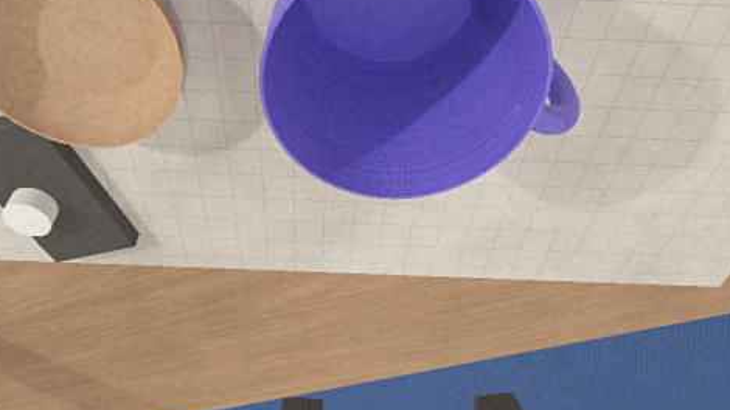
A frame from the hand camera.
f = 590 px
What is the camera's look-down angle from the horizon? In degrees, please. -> 47
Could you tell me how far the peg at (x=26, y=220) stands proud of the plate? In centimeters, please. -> 1.3
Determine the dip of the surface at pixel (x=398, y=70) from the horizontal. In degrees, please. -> 80
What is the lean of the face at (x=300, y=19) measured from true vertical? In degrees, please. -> 9
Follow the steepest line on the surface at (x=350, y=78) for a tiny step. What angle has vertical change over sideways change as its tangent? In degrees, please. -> 82
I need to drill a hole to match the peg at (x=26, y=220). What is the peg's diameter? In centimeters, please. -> 2.4
